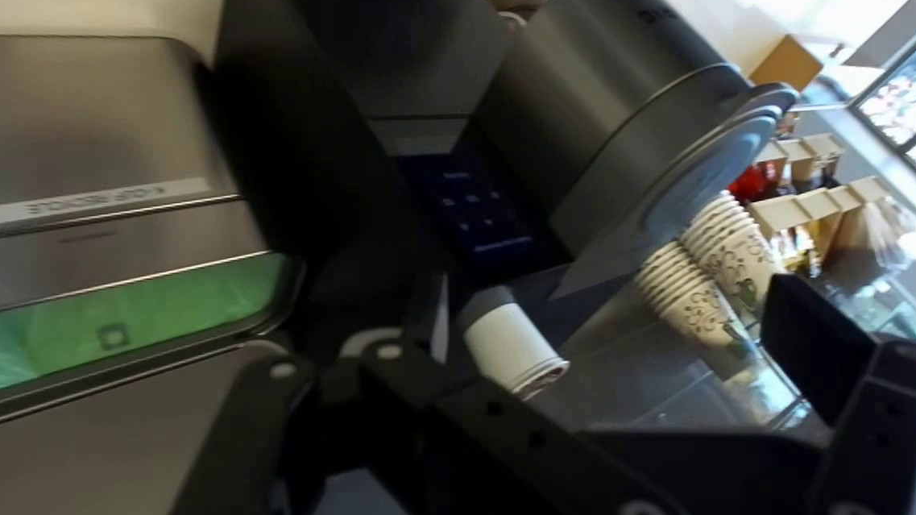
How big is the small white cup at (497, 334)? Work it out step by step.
True size ~ 6.2 cm
Edge pixels: (469, 300), (541, 388)
Size in the image = sqrt((541 - 469)**2 + (388 - 300)**2) = 114 px
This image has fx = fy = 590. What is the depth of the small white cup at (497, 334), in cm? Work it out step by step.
Distance = focal length * true size / size in the image = 590 * 6.2 / 114 = 32.1 cm
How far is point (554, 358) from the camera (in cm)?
32.4
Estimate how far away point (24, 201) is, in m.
0.324
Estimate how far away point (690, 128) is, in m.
0.299
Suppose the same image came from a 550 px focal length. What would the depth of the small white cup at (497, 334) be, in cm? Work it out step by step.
Distance = focal length * true size / size in the image = 550 * 6.2 / 114 = 29.9 cm
